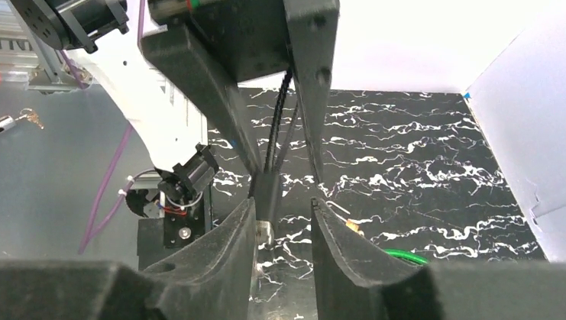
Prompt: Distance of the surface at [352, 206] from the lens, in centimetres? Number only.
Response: 67.6

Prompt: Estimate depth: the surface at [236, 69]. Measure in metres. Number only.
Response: 0.192

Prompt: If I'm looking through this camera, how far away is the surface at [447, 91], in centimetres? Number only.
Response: 92.2

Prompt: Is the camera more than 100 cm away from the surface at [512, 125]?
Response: Nope.

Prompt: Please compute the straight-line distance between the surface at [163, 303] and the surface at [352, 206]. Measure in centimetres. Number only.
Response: 65.6

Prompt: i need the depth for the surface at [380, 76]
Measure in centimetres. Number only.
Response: 86.1

